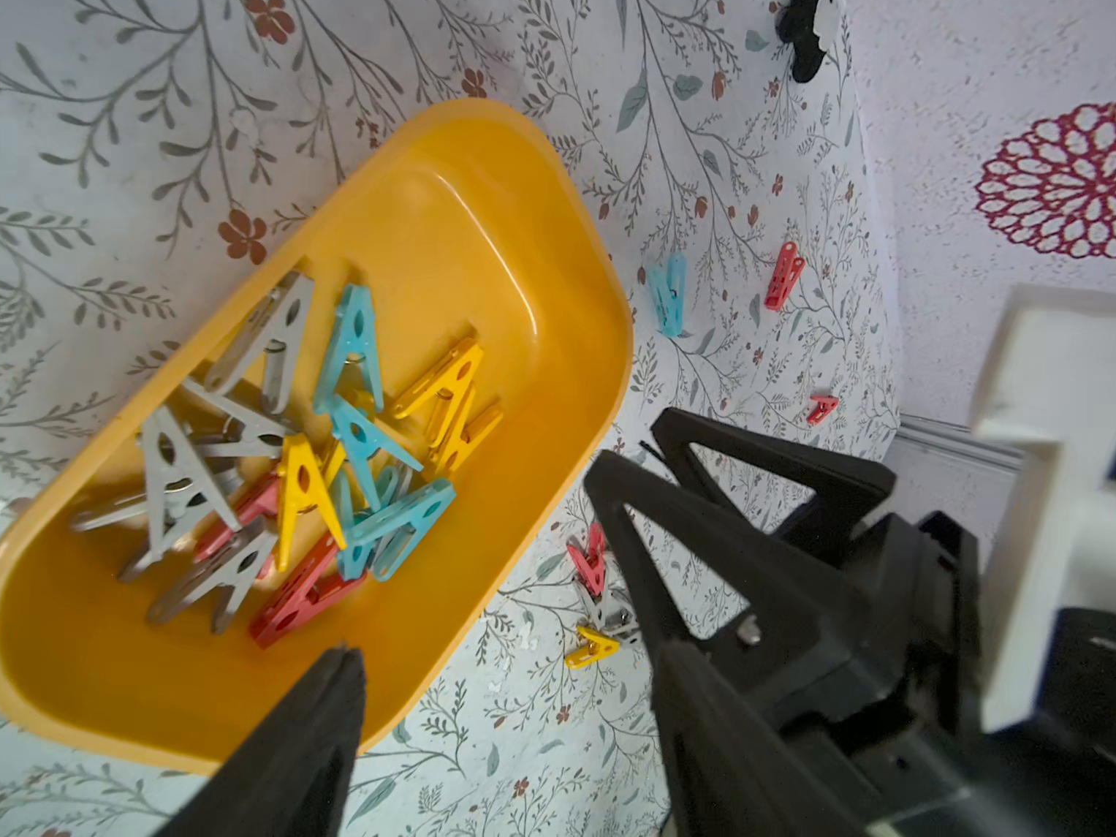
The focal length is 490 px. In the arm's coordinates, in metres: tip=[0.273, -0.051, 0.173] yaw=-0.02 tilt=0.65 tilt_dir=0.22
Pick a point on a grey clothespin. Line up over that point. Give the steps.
Grey clothespin: pixel (275, 327)
Going straight down, the gripper lands at: (303, 416)
Offset right in the picture ~ -0.008 m
Offset up in the picture ~ 0.041 m
Picture right, in the arm's axes = (cos(yaw), sin(yaw)) = (cos(-0.02), sin(-0.02)) = (1.000, -0.020)
Picture up, in the arm's axes = (-sin(yaw), cos(yaw)) = (0.020, 1.000)
Move = offset right * picture right + offset up * picture up = -0.008 * (1.000, -0.020) + 0.041 * (0.020, 1.000) = (-0.007, 0.041) m
Target = tip + move = (0.273, -0.051) + (-0.007, 0.041) = (0.266, -0.010) m
Length of the move = sqrt((-0.007)**2 + 0.041**2) = 0.042 m
Lined up before the move (within 0.02 m)? 0.042 >= 0.02, so no
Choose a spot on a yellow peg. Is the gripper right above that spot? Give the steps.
Yellow peg: pixel (446, 384)
Going straight down, the gripper lands at: (303, 416)
Offset right in the picture ~ 0.067 m
Offset up in the picture ~ 0.003 m
Picture right, in the arm's axes = (cos(yaw), sin(yaw)) = (cos(-0.02), sin(-0.02)) = (1.000, -0.020)
Picture up, in the arm's axes = (-sin(yaw), cos(yaw)) = (0.020, 1.000)
Move = offset right * picture right + offset up * picture up = 0.067 * (1.000, -0.020) + 0.003 * (0.020, 1.000) = (0.067, 0.002) m
Target = tip + move = (0.273, -0.051) + (0.067, 0.002) = (0.340, -0.049) m
Length of the move = sqrt(0.067**2 + 0.002**2) = 0.067 m
Lined up (within 0.02 m)? 0.067 >= 0.02, so no
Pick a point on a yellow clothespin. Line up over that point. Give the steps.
Yellow clothespin: pixel (601, 646)
Going straight down, the gripper lands at: (303, 416)
Offset right in the picture ~ 0.202 m
Offset up in the picture ~ -0.239 m
Picture right, in the arm's axes = (cos(yaw), sin(yaw)) = (cos(-0.02), sin(-0.02)) = (1.000, -0.020)
Picture up, in the arm's axes = (-sin(yaw), cos(yaw)) = (0.020, 1.000)
Move = offset right * picture right + offset up * picture up = 0.202 * (1.000, -0.020) + (-0.239) * (0.020, 1.000) = (0.197, -0.243) m
Target = tip + move = (0.273, -0.051) + (0.197, -0.243) = (0.470, -0.294) m
Length of the move = sqrt(0.197**2 + (-0.243)**2) = 0.313 m
Lined up before the move (within 0.02 m)? 0.313 >= 0.02, so no
